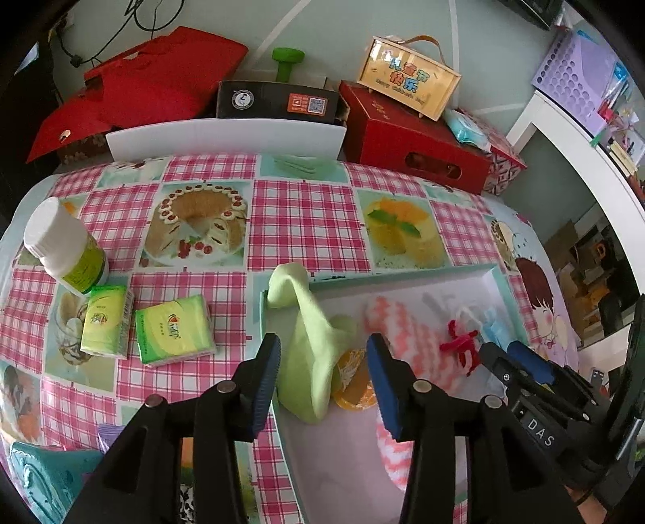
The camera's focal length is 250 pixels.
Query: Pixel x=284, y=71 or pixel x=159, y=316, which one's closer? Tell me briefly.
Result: Pixel x=159, y=316, by the look of it.
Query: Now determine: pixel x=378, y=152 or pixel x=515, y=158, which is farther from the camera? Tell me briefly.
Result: Looks like pixel x=515, y=158.
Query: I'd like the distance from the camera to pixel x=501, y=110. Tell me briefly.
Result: Depth: 49.5 centimeters.
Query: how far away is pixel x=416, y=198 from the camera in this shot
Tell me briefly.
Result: 32.6 centimeters, roughly.
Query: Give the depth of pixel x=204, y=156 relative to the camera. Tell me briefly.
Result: Somewhere near 27.7 centimeters.
